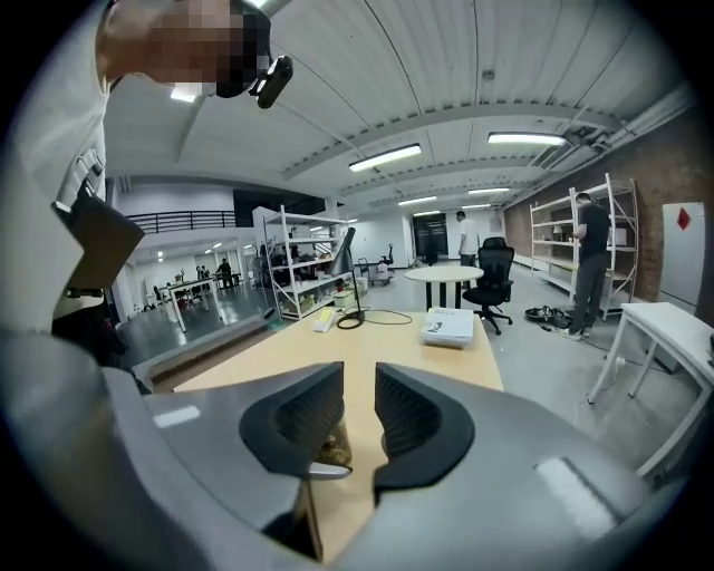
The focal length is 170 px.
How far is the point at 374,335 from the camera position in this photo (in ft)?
2.355

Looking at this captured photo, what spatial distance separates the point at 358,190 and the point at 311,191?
1.169 meters

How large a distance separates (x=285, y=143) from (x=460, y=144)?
108.61 inches

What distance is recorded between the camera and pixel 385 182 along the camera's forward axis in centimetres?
356.0

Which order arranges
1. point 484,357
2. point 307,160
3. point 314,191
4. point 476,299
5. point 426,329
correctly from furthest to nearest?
point 314,191
point 307,160
point 476,299
point 426,329
point 484,357

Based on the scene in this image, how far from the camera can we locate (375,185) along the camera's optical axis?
366.9 cm

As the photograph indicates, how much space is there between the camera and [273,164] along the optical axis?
228.1cm

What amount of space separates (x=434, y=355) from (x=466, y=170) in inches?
153.65

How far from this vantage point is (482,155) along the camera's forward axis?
2.346 metres

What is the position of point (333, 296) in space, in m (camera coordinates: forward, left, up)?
(3.393, 0.570, -0.268)

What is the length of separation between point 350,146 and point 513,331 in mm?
3177

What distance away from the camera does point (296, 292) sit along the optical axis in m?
2.486

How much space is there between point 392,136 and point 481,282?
89.03 inches

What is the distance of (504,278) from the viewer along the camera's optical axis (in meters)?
1.662

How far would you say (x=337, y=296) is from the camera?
10.844 ft

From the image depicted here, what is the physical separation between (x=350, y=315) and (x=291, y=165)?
2.939 metres

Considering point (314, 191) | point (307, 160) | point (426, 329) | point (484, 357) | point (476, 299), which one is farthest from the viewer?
point (314, 191)

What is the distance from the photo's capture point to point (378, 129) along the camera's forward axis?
1778 mm

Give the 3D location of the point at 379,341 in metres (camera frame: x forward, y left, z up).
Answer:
(0.657, -0.077, -0.239)

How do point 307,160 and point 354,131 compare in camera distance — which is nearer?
point 354,131

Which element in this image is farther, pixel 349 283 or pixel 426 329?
pixel 349 283

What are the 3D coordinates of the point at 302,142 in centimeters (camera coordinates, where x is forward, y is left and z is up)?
(189.0, 81.7, 198.8)
